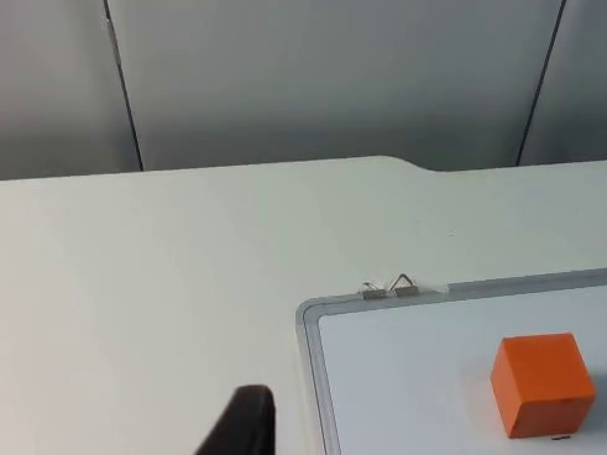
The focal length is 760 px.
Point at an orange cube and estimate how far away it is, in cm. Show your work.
Position in the image: (543, 385)
Opposite edges: (540, 334), (545, 436)
Size in the image = √((545 - 540)² + (436 - 334)²) = 102 px
Actual size ≈ 6.9 cm
Distance from the camera = focal length · actual size / size in the image = 760 · 6.9 / 102 = 51.4 cm
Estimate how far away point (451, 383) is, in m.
0.553
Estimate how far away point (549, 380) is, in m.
0.490
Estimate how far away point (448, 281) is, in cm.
62.7
